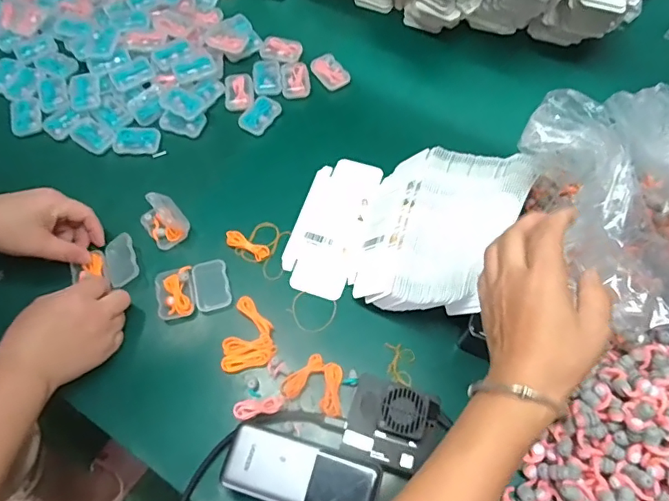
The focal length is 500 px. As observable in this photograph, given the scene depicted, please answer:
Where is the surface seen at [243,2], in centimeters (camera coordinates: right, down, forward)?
(-14.0, -38.3, 76.1)

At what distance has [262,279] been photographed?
0.545 m

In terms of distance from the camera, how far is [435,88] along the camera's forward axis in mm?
674

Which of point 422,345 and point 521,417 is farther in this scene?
point 422,345

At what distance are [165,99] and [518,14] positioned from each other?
0.494m

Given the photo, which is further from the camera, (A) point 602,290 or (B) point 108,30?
(B) point 108,30

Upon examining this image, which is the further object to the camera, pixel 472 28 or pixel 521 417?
pixel 472 28

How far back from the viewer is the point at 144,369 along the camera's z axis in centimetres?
49.5

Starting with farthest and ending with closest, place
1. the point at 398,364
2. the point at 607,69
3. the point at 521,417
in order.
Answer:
1. the point at 607,69
2. the point at 398,364
3. the point at 521,417

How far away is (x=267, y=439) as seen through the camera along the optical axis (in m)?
0.423

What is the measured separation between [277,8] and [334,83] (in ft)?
0.596

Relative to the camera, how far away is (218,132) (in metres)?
0.641

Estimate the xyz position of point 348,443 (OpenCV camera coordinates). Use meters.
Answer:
(0.012, 0.170, 0.436)

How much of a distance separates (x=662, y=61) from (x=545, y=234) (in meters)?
0.554

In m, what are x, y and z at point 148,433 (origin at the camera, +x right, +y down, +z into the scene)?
(-0.177, 0.174, 0.469)

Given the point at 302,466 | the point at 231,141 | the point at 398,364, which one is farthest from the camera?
the point at 231,141

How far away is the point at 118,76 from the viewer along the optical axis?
0.652 meters

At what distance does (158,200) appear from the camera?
1.788 feet

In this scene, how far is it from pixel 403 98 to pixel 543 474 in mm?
469

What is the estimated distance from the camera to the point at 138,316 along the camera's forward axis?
1.718ft

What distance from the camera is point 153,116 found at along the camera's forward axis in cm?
64.7

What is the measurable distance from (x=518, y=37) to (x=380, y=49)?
0.208 m

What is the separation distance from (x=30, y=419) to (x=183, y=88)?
43.5cm
